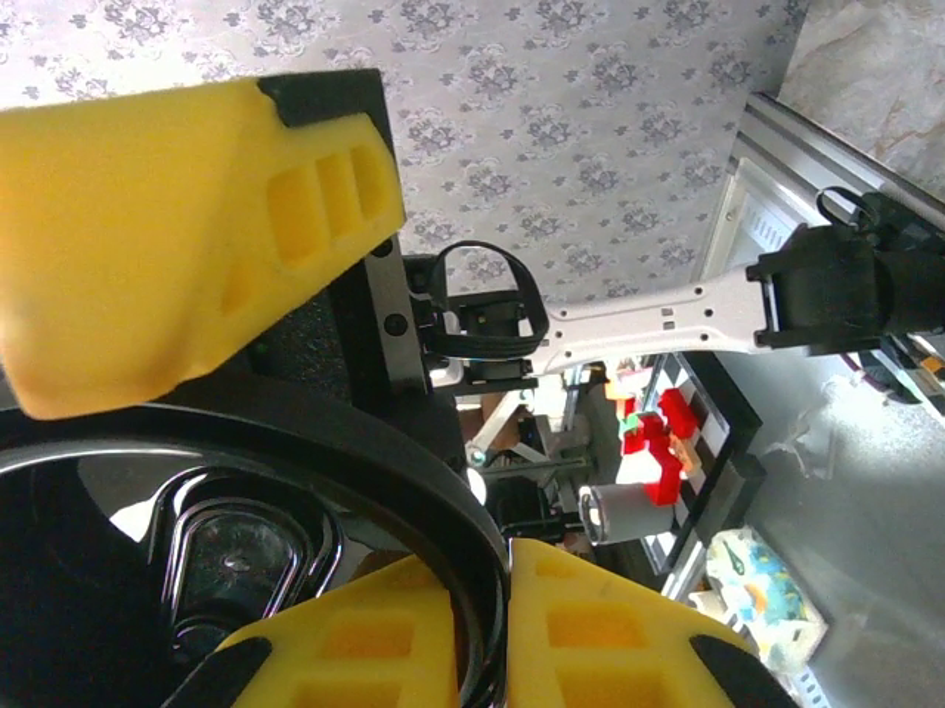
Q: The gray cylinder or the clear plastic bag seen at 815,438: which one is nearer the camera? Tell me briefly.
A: Closer: the clear plastic bag
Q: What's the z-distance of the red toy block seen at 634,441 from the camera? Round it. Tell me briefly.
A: 81 cm or so.
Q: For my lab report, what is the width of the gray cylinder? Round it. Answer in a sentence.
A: I'd put it at 8 cm.
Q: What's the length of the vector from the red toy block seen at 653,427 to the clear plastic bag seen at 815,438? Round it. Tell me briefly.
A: Estimated: 24 cm.
